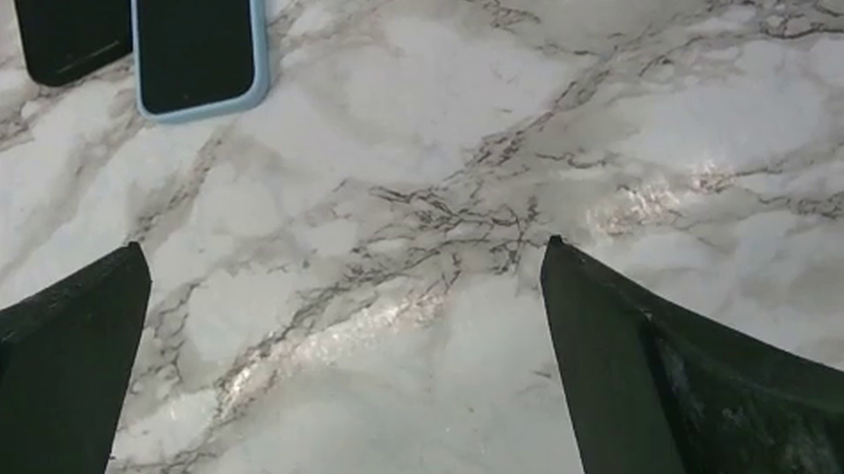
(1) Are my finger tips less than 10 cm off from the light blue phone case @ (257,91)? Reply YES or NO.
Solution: NO
